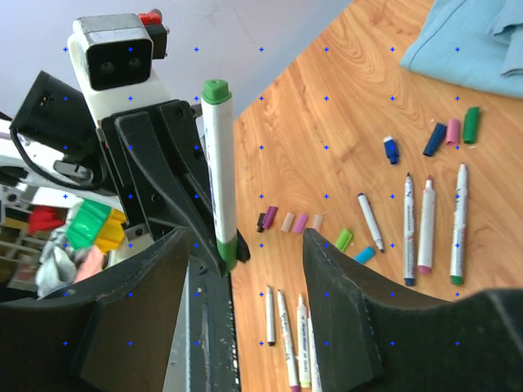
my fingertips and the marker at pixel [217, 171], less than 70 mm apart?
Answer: Yes
